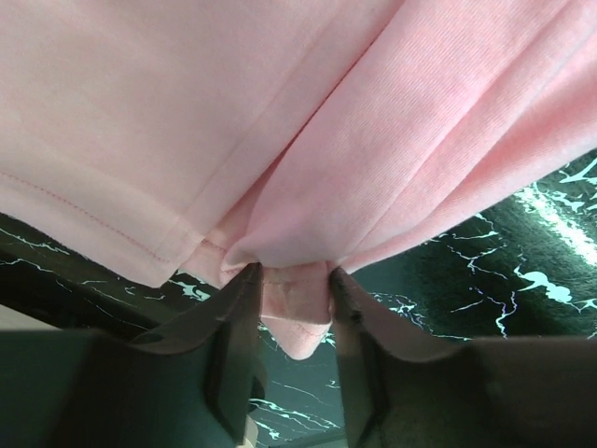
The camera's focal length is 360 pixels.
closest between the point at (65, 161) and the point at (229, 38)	the point at (229, 38)
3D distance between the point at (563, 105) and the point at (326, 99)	0.067 metres
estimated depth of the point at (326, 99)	0.110 metres
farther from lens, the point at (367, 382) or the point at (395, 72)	the point at (395, 72)
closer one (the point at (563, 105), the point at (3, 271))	the point at (563, 105)
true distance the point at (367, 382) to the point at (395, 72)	0.079 metres
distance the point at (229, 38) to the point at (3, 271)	0.197 metres
